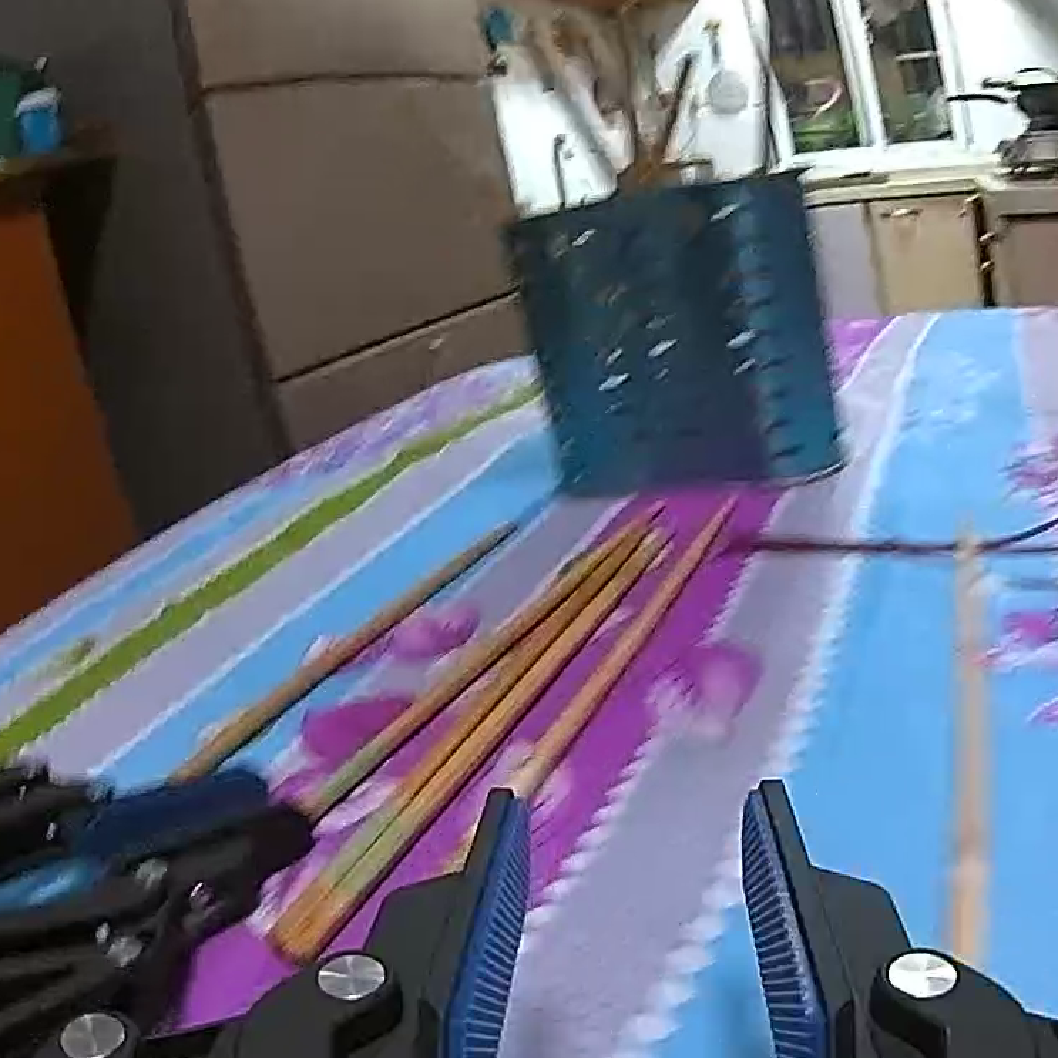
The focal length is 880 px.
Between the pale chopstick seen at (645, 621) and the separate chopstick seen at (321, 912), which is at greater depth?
It would be the pale chopstick.
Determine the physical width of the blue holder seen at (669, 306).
That'd be about 13.5 centimetres.
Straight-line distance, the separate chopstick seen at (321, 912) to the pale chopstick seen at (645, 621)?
It comes to 14.3 centimetres.
